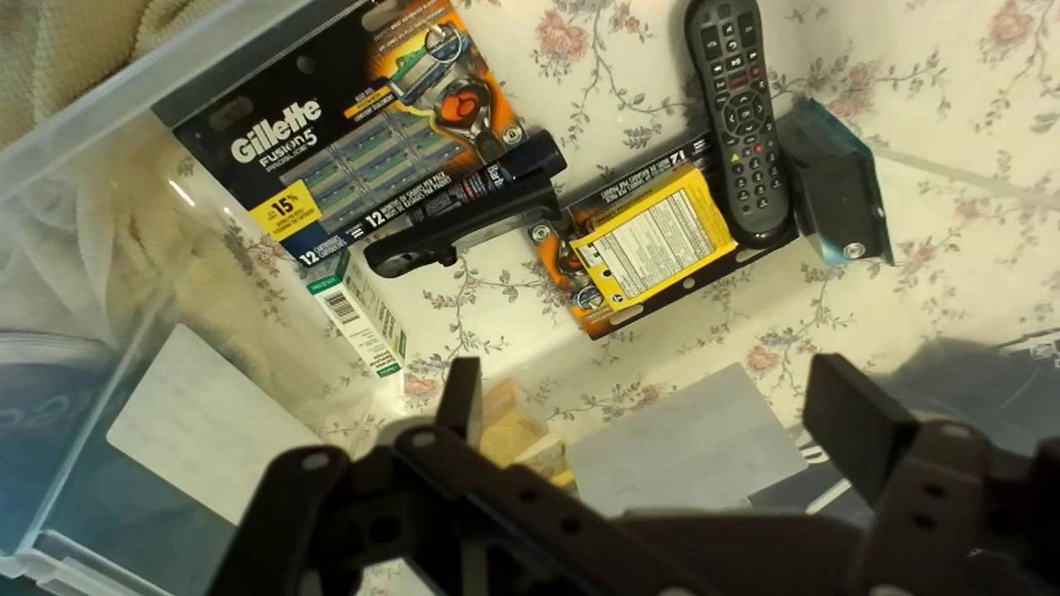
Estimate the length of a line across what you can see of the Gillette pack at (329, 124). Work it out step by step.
Real size ≈ 20.0 cm
Edge pixels: (225, 188), (472, 39)
Size in pixels = √((472 − 225)² + (188 − 39)²) = 288 px
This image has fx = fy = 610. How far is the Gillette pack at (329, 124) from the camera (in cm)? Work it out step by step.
Distance = focal length × real size ÷ size in pixels = 610 × 20.0 ÷ 288 = 42.4 cm
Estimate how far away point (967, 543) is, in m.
0.081
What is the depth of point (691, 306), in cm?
55.9
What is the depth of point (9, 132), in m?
0.375
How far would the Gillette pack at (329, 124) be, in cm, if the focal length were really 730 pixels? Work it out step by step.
Distance = focal length × real size ÷ size in pixels = 730 × 20.0 ÷ 288 = 50.7 cm
